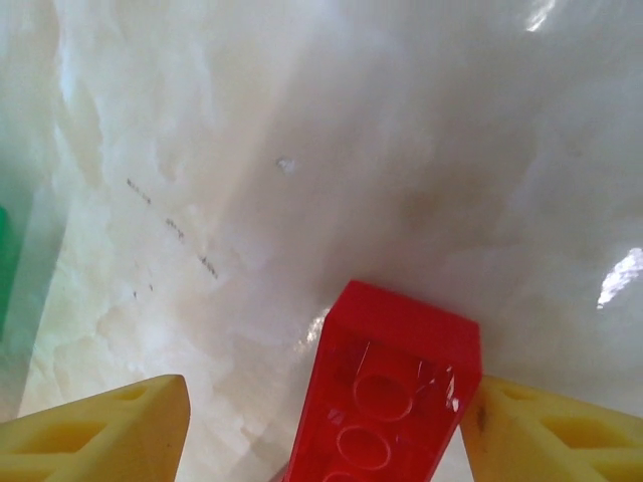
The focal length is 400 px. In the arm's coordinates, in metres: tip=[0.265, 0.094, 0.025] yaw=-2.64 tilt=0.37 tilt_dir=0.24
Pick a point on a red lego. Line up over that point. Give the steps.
Red lego: at (398, 369)
Spot straight below the gripper: (324, 394)
Offset right in the picture: about 0.017 m
Offset up in the picture: about 0.014 m
Picture right, in the arm's axes = (cos(yaw), sin(yaw)) = (cos(-2.64), sin(-2.64)) = (-0.877, -0.481)
Picture up, in the arm's axes = (-sin(yaw), cos(yaw)) = (0.481, -0.877)
Move = offset right * picture right + offset up * picture up = 0.017 * (-0.877, -0.481) + 0.014 * (0.481, -0.877) = (-0.008, -0.020) m
Goal = tip + move = (0.265, 0.094) + (-0.008, -0.020) = (0.257, 0.074) m
Length of the move = sqrt((-0.008)^2 + (-0.020)^2) = 0.022 m
Lined up before the move (within 0.02 m)? 0.022 >= 0.02, so no
